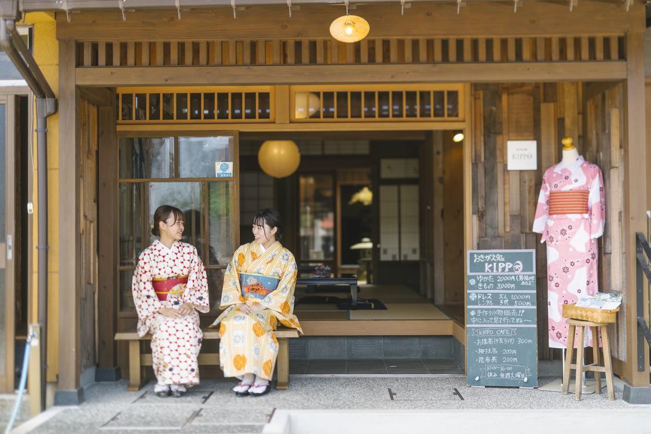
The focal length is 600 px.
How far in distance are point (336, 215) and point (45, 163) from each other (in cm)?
779

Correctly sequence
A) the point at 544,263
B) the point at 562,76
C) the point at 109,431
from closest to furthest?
1. the point at 109,431
2. the point at 562,76
3. the point at 544,263

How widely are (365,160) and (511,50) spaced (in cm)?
652

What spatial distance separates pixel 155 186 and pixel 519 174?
3254 millimetres

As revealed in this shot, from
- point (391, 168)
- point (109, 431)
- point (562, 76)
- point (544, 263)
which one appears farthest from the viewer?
point (391, 168)

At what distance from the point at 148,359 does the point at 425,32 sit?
3.30 m

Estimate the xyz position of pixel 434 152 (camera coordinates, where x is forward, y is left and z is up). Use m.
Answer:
(8.77, -1.60, 0.95)

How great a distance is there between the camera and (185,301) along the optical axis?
4758mm

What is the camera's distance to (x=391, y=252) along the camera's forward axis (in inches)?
415

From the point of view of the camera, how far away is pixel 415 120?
5398 mm

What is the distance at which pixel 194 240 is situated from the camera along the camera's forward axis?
5.41 meters

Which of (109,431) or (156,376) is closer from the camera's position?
(109,431)

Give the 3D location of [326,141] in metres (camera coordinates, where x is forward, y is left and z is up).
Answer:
(11.06, -0.02, 1.39)

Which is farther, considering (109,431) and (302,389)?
(302,389)

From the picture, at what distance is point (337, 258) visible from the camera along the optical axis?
11.7 m

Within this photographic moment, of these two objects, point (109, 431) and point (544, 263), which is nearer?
point (109, 431)

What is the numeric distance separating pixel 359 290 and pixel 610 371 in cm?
521

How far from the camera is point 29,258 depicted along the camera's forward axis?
4.52 m

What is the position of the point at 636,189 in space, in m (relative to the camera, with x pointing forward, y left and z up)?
(4.36, -2.27, 0.20)

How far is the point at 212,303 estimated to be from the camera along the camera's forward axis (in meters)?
5.42

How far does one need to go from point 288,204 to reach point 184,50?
654 centimetres

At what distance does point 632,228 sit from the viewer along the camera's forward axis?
14.3 ft

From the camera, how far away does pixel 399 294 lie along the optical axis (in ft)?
28.3
